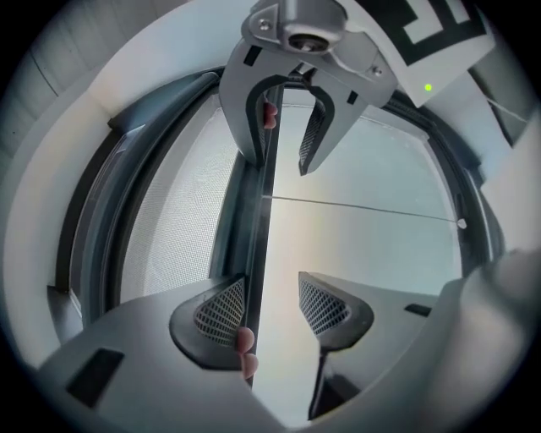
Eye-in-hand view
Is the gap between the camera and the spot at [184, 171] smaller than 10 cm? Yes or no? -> No.
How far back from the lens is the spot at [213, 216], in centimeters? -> 19.4 cm.
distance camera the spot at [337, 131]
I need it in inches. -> 3.8 in.
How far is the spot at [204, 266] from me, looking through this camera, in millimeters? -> 167 mm.
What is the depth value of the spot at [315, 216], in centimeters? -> 18.7 cm.
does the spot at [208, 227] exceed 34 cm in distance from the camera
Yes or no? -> No.
